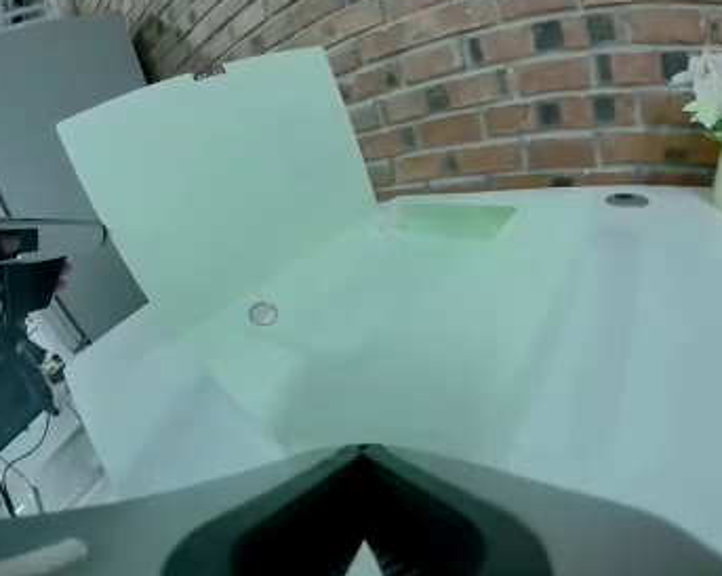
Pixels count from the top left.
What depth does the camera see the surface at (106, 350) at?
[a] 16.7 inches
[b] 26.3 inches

a

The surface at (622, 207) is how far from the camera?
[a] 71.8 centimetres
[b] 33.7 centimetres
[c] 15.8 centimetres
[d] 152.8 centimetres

b

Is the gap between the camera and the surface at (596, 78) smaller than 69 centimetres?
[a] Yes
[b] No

a

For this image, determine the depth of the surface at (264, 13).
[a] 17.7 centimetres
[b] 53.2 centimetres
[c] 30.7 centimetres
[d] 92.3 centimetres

b

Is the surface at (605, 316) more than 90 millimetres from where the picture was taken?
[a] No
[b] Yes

b

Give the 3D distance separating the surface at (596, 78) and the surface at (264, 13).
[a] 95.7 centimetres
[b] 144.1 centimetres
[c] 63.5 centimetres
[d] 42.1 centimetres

c

